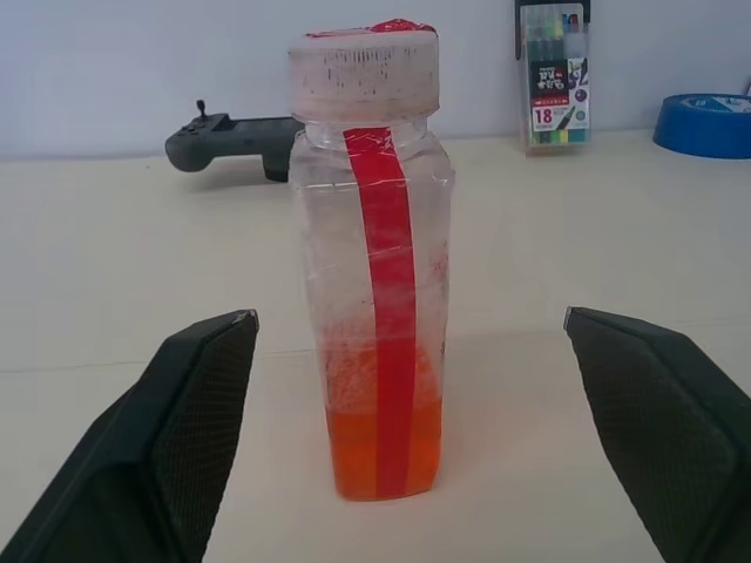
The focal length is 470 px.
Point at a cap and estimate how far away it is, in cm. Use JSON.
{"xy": [369, 75], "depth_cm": 10.7}
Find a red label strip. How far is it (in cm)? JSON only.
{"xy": [379, 175], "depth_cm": 11.3}
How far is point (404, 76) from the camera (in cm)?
10.8
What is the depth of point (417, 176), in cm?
11.5
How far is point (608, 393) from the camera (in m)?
0.086
